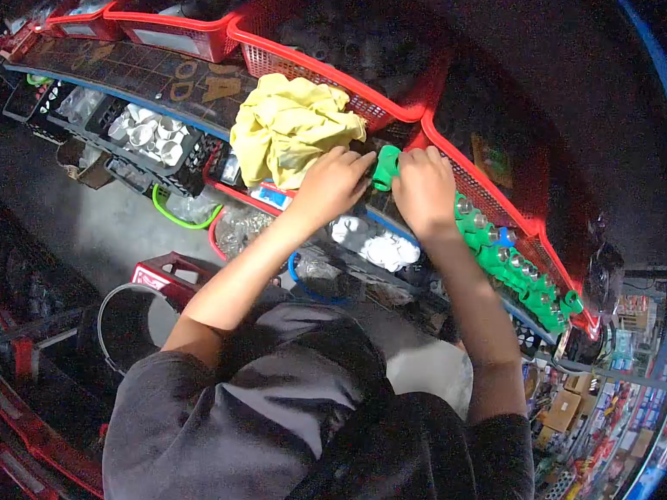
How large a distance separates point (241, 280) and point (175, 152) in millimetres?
471

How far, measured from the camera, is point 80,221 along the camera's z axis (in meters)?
0.888

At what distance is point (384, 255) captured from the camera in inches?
25.09

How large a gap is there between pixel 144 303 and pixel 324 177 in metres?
0.720

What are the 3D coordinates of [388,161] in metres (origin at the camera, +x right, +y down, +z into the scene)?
(0.078, -0.123, 0.350)

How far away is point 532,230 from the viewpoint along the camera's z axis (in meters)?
0.338

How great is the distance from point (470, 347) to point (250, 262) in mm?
302

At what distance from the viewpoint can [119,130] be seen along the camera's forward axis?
496mm

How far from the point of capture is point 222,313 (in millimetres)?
292

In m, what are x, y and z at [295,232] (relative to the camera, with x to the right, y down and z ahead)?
(-0.043, -0.020, 0.303)

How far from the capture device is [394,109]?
0.273 m

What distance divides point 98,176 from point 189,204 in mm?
589

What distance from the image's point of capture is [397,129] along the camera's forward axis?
40.2 centimetres

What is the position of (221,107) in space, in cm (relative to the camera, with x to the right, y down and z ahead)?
(-16.3, -21.6, 32.9)

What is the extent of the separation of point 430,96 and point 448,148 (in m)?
0.076

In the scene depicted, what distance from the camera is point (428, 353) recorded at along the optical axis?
57.96 inches

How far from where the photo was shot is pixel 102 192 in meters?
0.933
